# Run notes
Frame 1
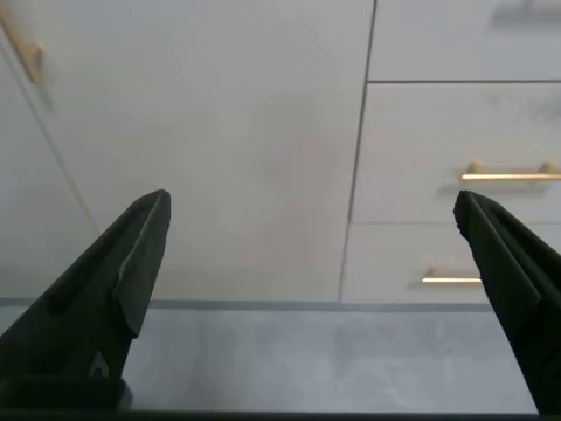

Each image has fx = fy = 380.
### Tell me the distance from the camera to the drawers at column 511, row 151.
0.535 m.

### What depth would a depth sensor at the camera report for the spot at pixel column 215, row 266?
0.753 m.

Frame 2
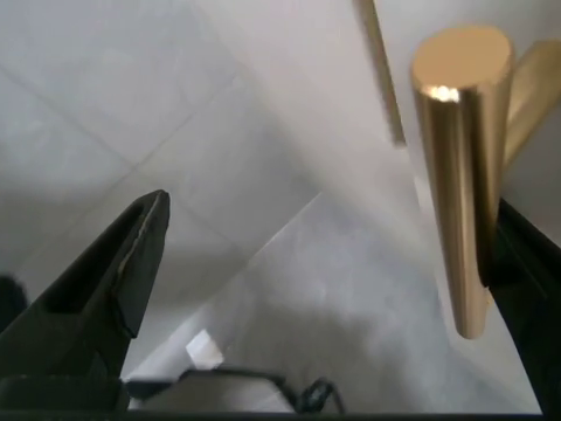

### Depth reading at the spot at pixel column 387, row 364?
0.666 m.

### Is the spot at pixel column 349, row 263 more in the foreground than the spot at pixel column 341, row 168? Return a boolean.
False

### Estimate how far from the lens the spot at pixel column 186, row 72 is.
0.518 m.

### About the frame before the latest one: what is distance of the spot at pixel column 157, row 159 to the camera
0.546 m.

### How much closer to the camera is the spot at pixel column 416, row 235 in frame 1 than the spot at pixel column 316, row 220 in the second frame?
0.176 m.

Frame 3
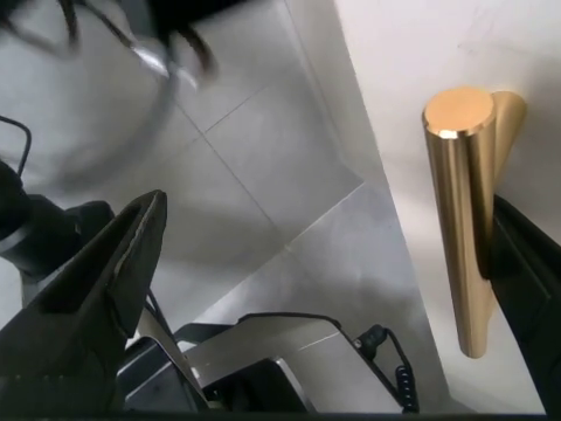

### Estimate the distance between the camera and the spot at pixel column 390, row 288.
0.766 m.

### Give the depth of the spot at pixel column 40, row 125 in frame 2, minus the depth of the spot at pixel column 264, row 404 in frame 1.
-0.179 m.

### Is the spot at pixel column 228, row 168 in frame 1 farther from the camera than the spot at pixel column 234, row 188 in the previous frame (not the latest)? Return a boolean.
False

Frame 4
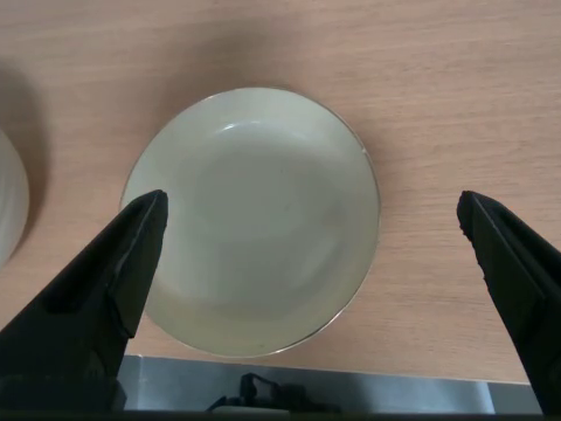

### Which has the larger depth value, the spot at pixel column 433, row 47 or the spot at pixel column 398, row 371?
The spot at pixel column 433, row 47.

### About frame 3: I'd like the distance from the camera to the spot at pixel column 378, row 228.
0.847 m.

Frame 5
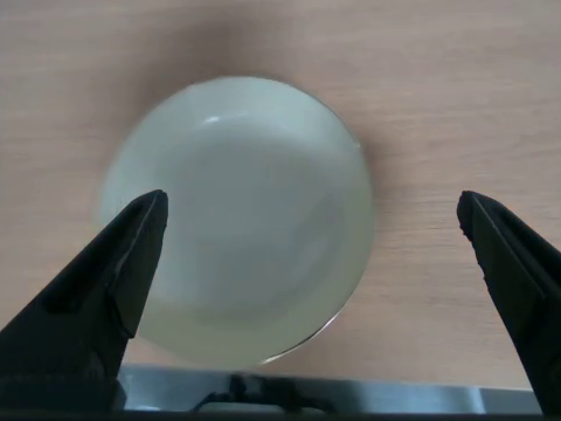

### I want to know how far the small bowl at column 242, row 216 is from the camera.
0.219 m.

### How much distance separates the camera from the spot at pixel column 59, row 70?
0.278 m.

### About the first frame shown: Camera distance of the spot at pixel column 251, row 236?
0.691 m.

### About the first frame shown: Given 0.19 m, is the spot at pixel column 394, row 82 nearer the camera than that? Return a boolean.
False

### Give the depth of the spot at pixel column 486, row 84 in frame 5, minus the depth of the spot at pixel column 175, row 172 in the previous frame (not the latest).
-0.039 m.

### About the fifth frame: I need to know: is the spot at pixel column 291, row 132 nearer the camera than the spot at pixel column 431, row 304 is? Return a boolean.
False

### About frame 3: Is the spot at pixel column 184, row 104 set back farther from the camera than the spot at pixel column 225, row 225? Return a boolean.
False

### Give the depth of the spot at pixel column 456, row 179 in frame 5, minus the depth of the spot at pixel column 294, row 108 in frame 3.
-0.466 m.

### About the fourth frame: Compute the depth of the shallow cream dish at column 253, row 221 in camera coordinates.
0.230 m.

